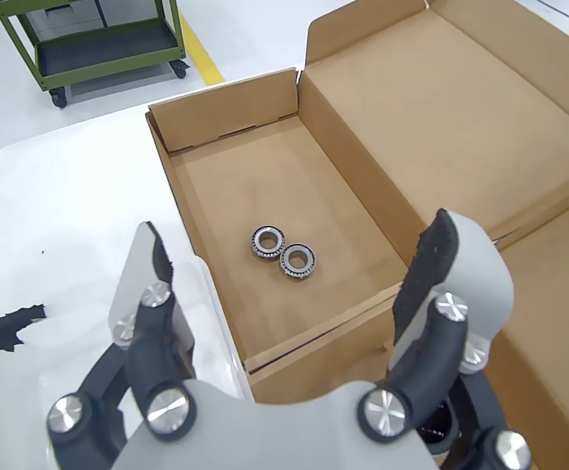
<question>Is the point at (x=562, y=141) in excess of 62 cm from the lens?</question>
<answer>no</answer>
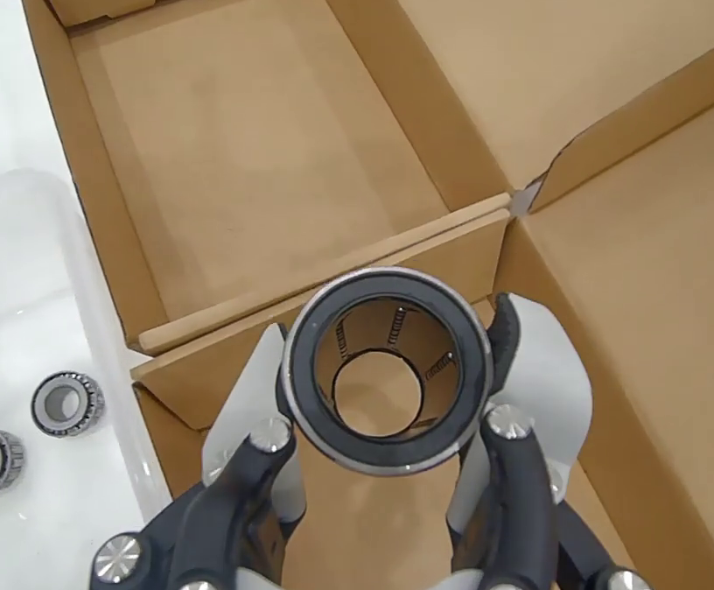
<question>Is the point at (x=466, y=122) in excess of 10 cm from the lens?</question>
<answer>yes</answer>
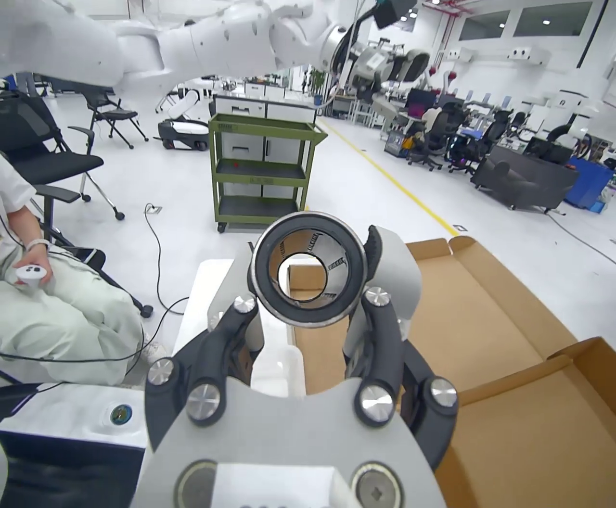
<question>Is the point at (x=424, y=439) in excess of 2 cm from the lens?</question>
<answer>yes</answer>
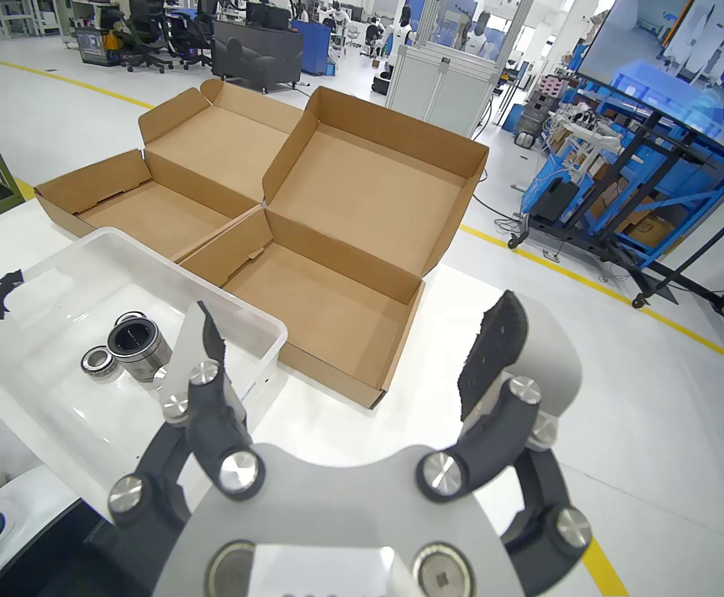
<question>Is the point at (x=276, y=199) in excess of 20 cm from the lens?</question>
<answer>yes</answer>
